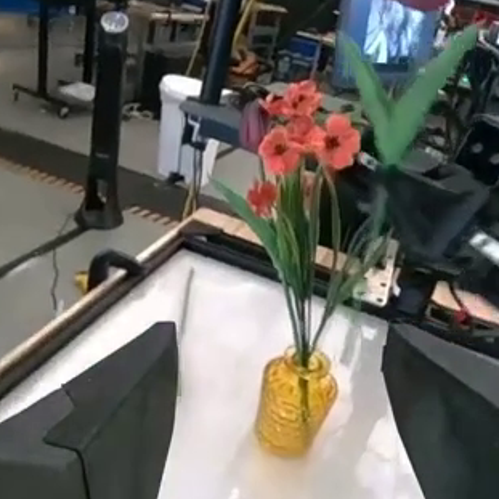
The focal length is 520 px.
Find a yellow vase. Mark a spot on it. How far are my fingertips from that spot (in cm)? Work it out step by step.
Where the fingertips would meet: at (285, 344), depth ≈ 11.0 cm
Yellow vase: at (299, 401), depth ≈ 48.3 cm
Ahead = object depth - fingertip depth = 48.3 - 11.0 = 37.3 cm
Right of the fingertips ≈ 4.7 cm
Down from the fingertips ≈ 11.8 cm
Total distance = √(ahead² + right² + down²) = √(37.3² + 4.7² + 11.8²) = 39.4 cm
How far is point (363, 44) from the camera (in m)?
0.993
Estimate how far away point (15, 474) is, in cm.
4.4
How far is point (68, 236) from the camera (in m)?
2.594
